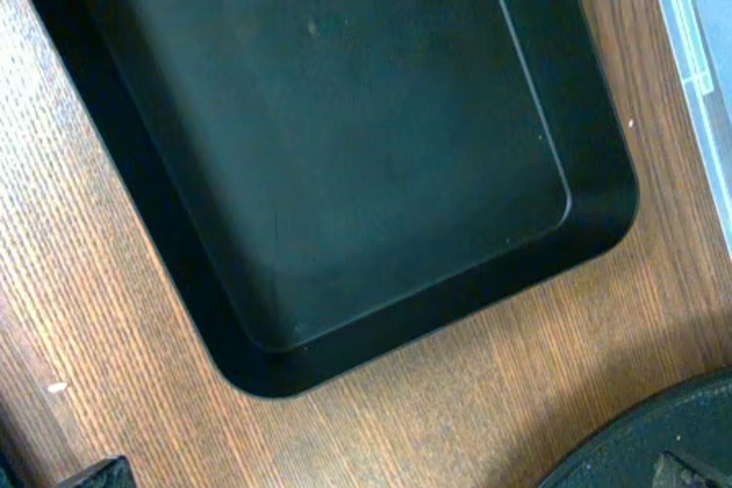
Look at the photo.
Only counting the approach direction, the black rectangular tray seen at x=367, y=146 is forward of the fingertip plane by 17.5 cm.
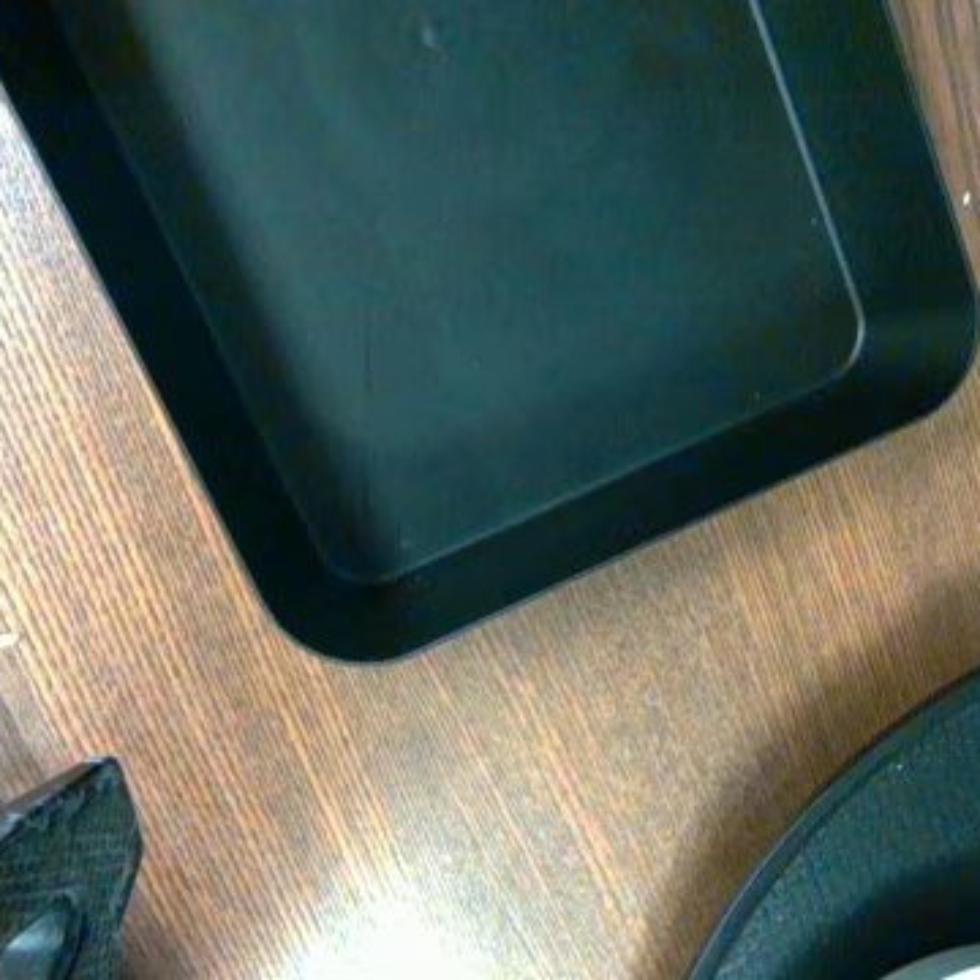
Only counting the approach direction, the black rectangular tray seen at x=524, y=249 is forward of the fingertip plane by 17.1 cm.
